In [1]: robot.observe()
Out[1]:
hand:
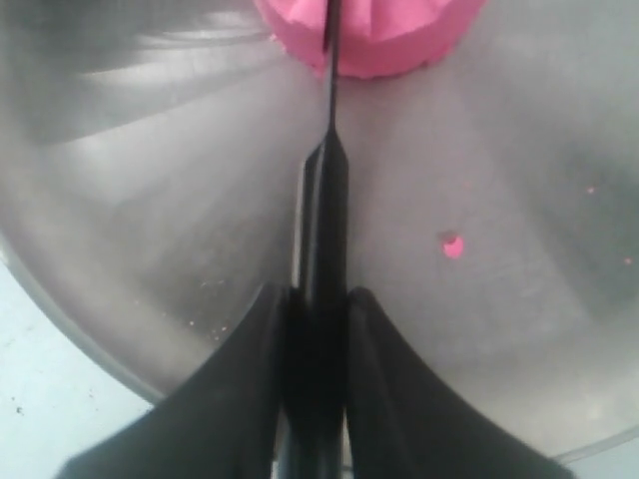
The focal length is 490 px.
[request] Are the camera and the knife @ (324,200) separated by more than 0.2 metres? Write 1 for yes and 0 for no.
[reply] 0
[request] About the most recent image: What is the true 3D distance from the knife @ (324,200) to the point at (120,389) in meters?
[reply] I'd say 0.093 metres.
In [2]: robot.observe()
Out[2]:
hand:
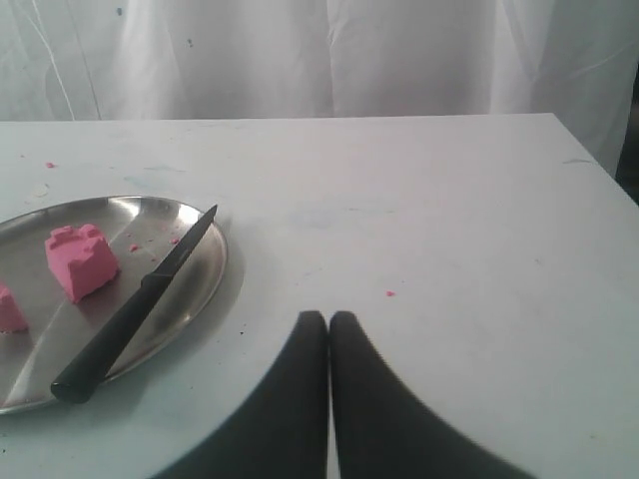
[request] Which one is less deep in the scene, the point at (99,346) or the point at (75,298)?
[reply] Pretty sure it's the point at (99,346).
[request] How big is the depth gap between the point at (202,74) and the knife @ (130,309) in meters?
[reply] 0.440 metres, approximately.
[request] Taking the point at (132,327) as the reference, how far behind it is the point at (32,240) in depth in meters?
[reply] Around 0.138 metres deeper.
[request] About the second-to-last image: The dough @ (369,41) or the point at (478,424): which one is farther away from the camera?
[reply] The dough @ (369,41) is the farther one.
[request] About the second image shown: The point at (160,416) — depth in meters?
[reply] Maybe 0.310 metres.
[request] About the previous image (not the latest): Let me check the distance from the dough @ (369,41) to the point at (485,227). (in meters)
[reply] I'd say 0.066 metres.
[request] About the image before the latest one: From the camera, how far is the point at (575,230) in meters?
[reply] Estimated at 0.148 metres.
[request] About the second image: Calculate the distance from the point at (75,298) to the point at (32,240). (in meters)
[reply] The distance is about 0.121 metres.
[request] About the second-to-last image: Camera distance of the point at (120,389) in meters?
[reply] 0.155 metres from the camera.
